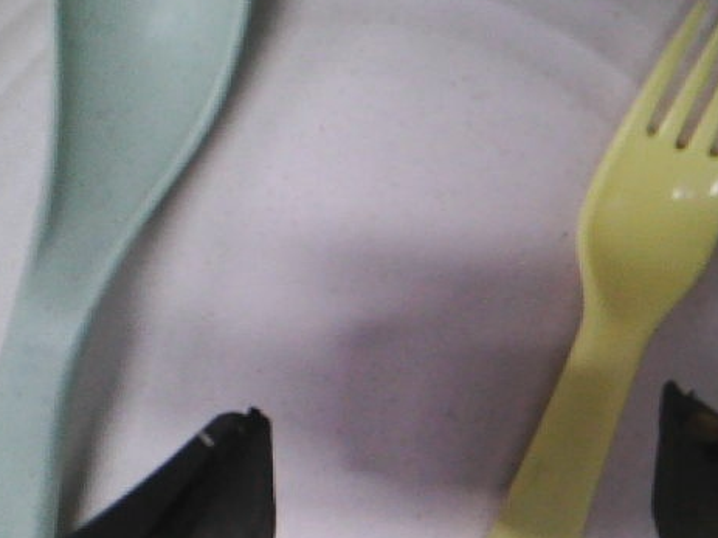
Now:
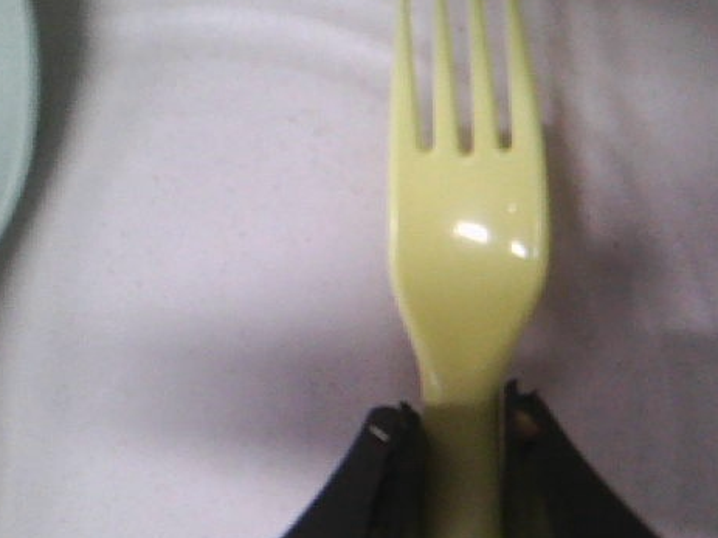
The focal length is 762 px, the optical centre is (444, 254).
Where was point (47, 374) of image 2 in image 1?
[200, 297]
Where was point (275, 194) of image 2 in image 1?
[428, 150]
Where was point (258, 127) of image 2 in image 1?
[420, 89]
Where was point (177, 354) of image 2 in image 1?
[322, 288]
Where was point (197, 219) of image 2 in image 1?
[356, 167]
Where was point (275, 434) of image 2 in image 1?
[403, 369]
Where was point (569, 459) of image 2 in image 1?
on the gripper
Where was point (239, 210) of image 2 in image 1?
[395, 162]
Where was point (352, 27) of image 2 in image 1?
[518, 7]
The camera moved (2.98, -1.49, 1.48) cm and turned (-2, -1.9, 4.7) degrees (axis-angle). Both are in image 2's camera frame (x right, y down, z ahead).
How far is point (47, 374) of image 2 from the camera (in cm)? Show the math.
In image 1: (200, 297)
Lens distortion: small
Without the rotation = (200, 297) rotated by (2, 1.9, -4.7) degrees = (231, 289)
Shift in x = 231 − 47 = 184 px
Pixels from centre = 231 − 444 = -213 px
Depth = (focal length × move right − pixels from centre × move ahead) ÷ shift = (762 × 2.98 − (-213) × 1.48) ÷ 184 = (2270.76 − (-315.24)) ÷ 184 = 2586 ÷ 184 = 14.1 cm
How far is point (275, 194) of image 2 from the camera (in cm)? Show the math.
In image 1: (428, 150)
Lens distortion: small
Without the rotation = (428, 150) rotated by (2, 1.9, -4.7) degrees = (444, 123)
Shift in x = 444 − 275 = 169 px
Pixels from centre = 444 − 444 = 0 px
Depth = (focal length × move right − pixels from centre × move ahead) ÷ shift = (762 × 2.98 − 0 × 1.48) ÷ 169 = (2270.76 − 0) ÷ 169 = 2270.76 ÷ 169 = 13.4 cm
